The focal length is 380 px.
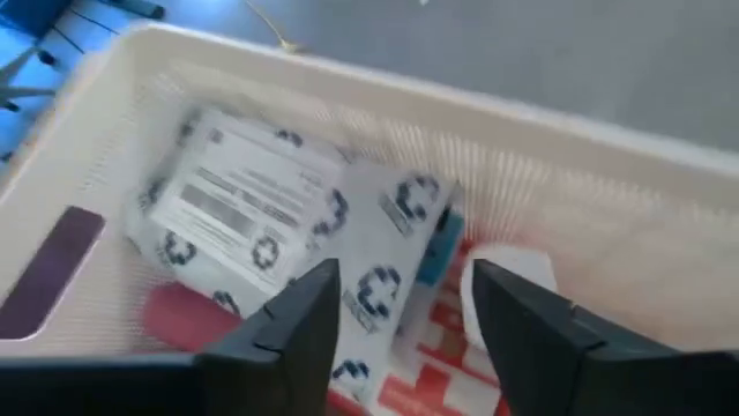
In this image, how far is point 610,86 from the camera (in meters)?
0.38

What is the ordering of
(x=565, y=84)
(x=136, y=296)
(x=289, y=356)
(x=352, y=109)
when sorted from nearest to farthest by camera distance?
(x=289, y=356), (x=352, y=109), (x=136, y=296), (x=565, y=84)

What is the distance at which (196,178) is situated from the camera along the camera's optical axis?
0.752 feet

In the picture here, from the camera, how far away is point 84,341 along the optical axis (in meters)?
0.26

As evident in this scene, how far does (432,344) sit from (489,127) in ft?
0.49

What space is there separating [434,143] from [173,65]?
0.16m

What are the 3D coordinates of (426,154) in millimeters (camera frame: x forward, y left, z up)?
(191, -27, 29)

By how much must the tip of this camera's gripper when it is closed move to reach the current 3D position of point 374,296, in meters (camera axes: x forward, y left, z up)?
(0.079, 0.010, -0.024)

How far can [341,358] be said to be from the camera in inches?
7.56

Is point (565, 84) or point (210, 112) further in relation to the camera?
point (565, 84)

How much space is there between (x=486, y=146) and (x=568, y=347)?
11.5cm

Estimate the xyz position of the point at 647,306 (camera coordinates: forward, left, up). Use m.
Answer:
(0.223, -0.164, -0.057)

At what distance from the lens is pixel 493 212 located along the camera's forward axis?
214mm

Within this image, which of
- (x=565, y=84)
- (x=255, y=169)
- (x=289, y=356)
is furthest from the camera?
(x=565, y=84)

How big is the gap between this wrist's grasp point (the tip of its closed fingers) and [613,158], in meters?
0.09

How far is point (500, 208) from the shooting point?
20.6 cm

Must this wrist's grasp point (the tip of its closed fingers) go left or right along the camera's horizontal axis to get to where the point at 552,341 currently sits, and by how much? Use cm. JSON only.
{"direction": "right", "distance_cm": 2.1}

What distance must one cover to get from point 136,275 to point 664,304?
0.35 metres

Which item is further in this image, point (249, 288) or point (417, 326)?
point (417, 326)

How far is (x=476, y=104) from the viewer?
0.477 ft

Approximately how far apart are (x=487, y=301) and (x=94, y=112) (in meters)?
0.25

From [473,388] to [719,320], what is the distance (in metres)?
0.13

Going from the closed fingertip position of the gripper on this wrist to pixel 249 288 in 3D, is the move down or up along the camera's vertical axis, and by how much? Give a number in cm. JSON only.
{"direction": "down", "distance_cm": 2.4}

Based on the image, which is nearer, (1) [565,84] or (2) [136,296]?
(2) [136,296]

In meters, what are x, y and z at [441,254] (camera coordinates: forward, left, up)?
(0.224, -0.040, -0.026)

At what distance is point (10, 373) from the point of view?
0.115 ft

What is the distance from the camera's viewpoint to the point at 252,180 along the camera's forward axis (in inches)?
8.58
